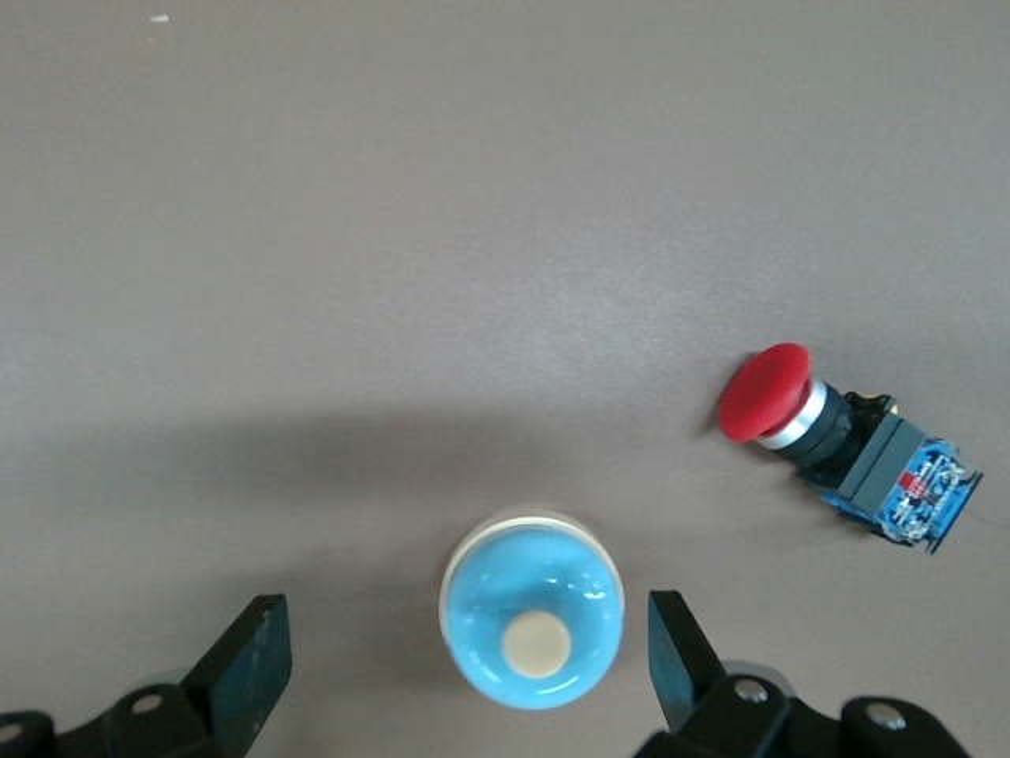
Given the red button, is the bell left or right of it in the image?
left
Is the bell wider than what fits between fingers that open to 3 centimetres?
yes
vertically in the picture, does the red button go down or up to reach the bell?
down
